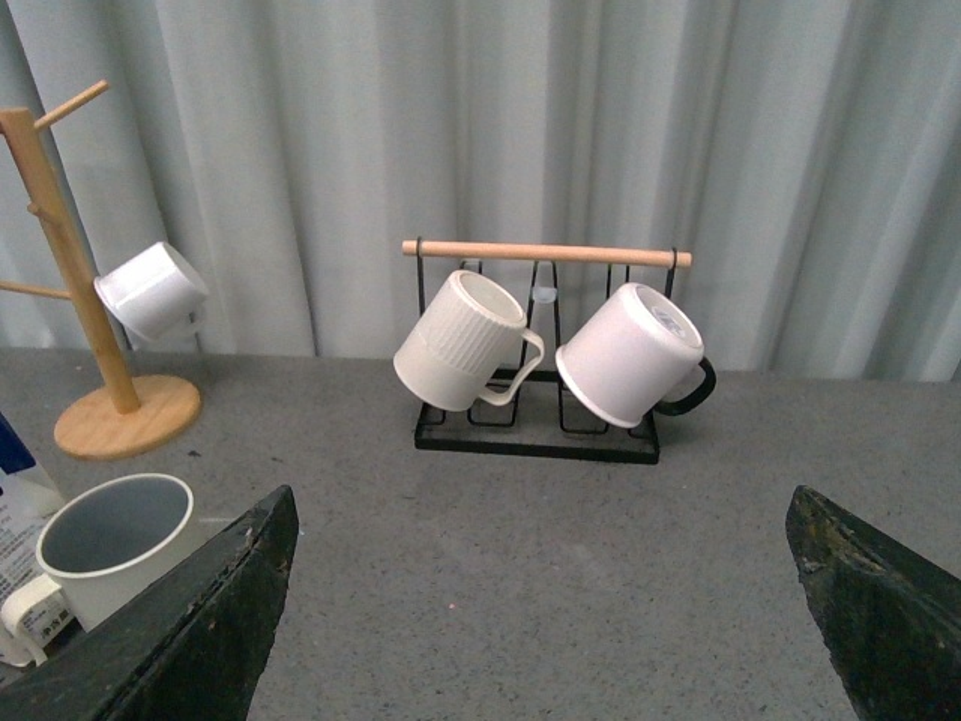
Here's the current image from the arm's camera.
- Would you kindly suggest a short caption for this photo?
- Mugs on stands against a curtain
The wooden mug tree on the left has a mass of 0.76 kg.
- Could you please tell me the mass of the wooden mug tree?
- The wooden mug tree has a mass of 0.76 kg.
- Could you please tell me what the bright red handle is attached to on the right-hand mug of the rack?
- That mug's handle is black, not red.
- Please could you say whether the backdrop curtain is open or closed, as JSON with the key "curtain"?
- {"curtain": "closed"}
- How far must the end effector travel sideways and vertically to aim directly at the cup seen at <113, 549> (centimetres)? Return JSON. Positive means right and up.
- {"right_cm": -24.4, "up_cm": -22.0}
